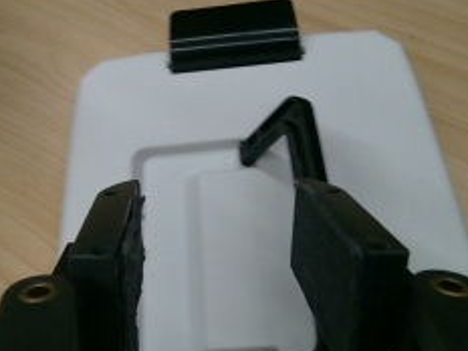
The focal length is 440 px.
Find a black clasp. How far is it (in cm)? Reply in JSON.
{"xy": [235, 35], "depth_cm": 22.2}
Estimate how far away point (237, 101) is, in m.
0.22
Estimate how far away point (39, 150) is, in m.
0.25
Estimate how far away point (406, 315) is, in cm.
7.0
